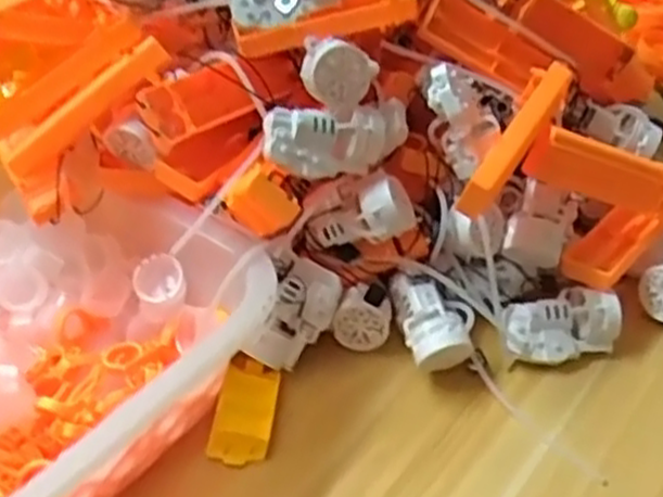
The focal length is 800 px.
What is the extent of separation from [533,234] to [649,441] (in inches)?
5.27

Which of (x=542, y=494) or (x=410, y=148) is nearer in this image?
(x=542, y=494)

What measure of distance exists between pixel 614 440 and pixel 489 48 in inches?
10.03

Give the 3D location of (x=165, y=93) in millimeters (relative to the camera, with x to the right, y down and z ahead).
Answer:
(-92, -86, 449)

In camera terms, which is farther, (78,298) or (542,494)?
(78,298)

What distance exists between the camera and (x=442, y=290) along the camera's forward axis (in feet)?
1.60

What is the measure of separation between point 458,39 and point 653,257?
0.20m

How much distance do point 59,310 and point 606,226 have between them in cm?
34.9

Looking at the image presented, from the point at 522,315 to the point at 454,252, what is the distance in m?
0.06

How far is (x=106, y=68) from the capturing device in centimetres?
47.2

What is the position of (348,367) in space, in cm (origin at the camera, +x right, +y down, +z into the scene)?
(1.1, 7.4, 49.8)

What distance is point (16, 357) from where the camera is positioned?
1.599 feet

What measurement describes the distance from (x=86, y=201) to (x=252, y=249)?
13.2cm

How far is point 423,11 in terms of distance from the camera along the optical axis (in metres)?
0.53

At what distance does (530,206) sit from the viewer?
0.51 meters

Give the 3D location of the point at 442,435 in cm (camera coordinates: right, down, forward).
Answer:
(6.3, 10.7, 46.0)

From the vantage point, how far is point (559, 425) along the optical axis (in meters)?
0.46

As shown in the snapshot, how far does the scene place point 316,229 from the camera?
19.36 inches

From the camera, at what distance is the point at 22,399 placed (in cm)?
40.8

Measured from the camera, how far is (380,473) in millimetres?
445
